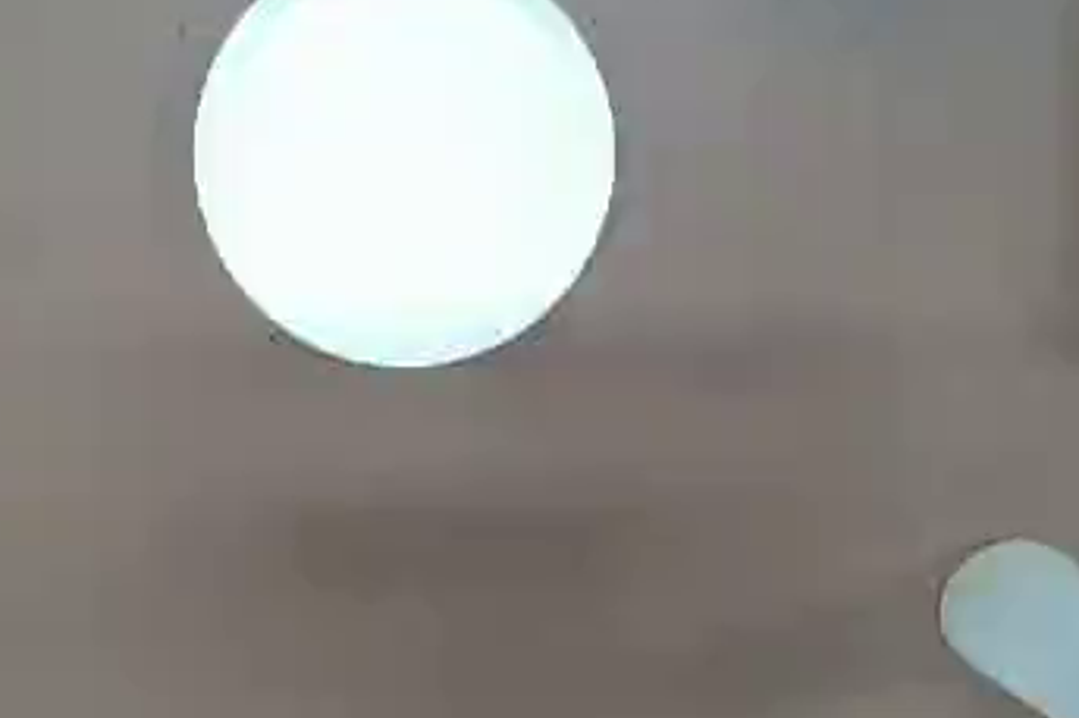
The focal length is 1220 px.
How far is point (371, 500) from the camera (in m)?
0.590
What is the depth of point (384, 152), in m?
0.547
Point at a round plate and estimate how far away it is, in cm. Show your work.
Pixel: (406, 158)
Endpoints: (196, 153), (613, 153)
Size in pixels = 613 - 196 = 417 px
Actual size ~ 18.3 cm
Distance from the camera = focal length * actual size / size in pixels = 1220 * 18.3 / 417 = 53.5 cm
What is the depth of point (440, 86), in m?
0.539
